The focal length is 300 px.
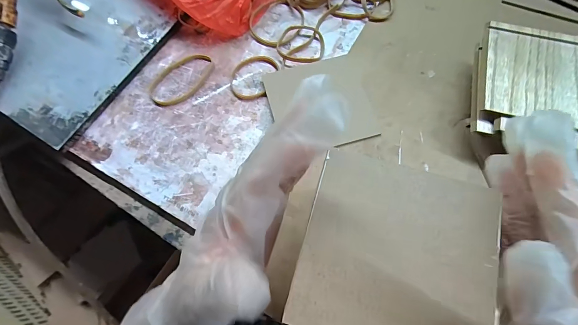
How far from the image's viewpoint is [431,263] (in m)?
0.171

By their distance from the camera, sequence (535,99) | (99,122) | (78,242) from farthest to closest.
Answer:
(78,242) → (99,122) → (535,99)

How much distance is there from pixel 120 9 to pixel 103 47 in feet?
0.199

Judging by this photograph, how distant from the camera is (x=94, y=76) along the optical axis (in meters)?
0.348

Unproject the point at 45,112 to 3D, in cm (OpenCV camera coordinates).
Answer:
(-27.0, -5.5, 33.4)

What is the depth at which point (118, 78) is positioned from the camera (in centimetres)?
34.8

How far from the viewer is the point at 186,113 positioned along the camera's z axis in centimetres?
33.6

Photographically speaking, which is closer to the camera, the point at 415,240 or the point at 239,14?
the point at 415,240

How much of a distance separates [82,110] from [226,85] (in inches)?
6.30

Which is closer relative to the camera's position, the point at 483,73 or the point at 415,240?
the point at 415,240

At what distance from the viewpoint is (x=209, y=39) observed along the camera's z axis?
37.7cm

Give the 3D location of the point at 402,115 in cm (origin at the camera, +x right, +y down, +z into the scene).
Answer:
(12.4, -5.1, 32.9)

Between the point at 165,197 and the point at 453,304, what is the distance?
0.263 m

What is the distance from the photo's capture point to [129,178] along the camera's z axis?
318 mm

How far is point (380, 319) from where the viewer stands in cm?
16.4

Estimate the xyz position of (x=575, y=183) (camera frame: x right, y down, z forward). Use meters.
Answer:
(0.145, 0.010, 0.152)

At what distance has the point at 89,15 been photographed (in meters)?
0.375

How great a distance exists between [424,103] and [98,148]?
36.5 cm

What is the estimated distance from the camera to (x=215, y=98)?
34.1 cm

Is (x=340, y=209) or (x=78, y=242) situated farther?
(x=78, y=242)

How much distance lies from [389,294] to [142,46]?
0.371 metres

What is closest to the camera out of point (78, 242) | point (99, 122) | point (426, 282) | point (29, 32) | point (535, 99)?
point (426, 282)

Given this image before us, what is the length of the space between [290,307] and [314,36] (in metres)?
0.311
